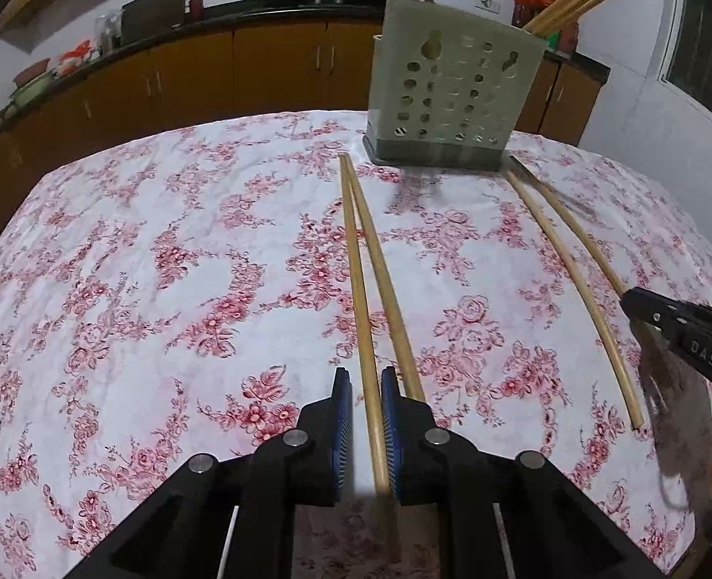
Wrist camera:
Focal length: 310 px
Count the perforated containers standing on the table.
One

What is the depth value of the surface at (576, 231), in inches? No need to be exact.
I'd say 9 inches.

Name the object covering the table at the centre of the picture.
A floral tablecloth

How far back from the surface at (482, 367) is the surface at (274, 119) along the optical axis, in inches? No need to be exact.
The gap is 6 inches.

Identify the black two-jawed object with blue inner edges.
It is a robot gripper.

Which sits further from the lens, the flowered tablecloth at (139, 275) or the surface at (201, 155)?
It would be the surface at (201, 155).

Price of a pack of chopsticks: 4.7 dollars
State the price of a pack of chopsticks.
4.7 dollars

